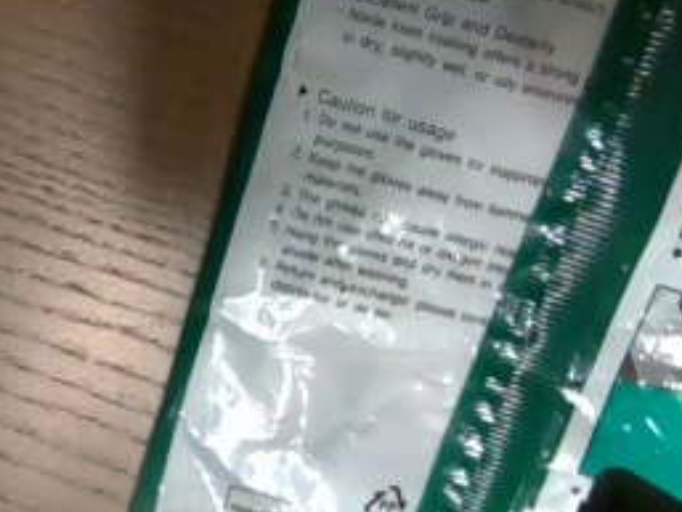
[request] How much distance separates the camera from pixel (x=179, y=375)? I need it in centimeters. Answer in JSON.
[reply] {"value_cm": 16.5}
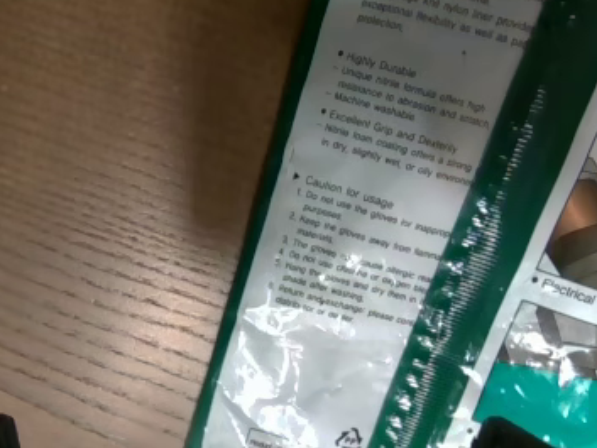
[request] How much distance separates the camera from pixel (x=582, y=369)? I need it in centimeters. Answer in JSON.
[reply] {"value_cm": 15.7}
